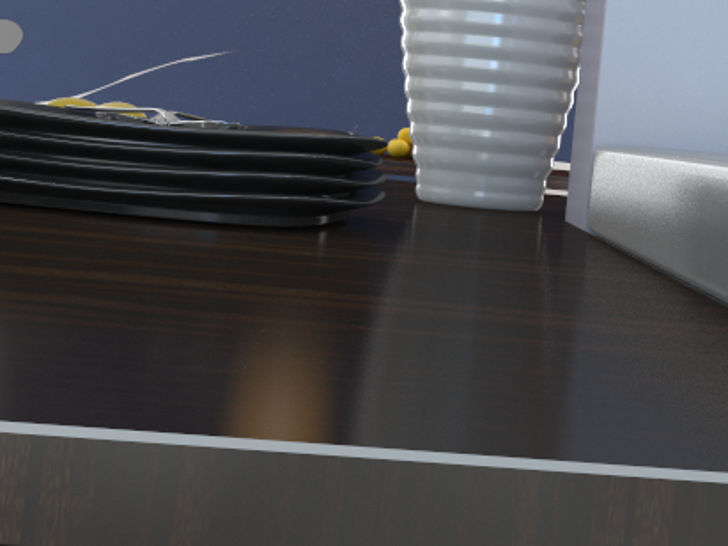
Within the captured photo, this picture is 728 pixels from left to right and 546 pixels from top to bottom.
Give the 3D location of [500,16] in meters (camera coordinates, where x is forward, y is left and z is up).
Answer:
(1.09, -0.09, 0.18)

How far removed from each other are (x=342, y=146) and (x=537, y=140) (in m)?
0.40

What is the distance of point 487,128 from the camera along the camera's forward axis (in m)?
1.11

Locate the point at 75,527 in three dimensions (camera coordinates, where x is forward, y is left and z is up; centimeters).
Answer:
(27, 5, -4)

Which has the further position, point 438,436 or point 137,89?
point 137,89

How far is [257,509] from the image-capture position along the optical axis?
275 millimetres

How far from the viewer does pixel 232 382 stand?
0.33 meters

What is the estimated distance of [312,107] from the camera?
7315 mm

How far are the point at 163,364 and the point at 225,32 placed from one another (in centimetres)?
706

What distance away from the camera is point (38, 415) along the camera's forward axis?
0.28m

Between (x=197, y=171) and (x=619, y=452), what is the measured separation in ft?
1.51

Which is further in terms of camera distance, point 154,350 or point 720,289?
point 720,289

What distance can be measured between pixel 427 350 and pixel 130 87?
7056 millimetres

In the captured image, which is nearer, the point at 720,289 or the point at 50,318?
the point at 50,318

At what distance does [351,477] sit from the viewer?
27 cm

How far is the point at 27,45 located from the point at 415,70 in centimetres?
642

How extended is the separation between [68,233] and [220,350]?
29 cm

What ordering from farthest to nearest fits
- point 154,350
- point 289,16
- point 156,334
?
point 289,16 → point 156,334 → point 154,350

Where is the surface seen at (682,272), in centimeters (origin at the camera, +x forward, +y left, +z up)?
(66, -13, 0)

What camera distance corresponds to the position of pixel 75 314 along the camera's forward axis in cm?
41

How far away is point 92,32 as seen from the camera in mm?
7293

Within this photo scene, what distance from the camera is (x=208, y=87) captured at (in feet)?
24.0

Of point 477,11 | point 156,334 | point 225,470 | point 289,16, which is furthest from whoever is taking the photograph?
point 289,16
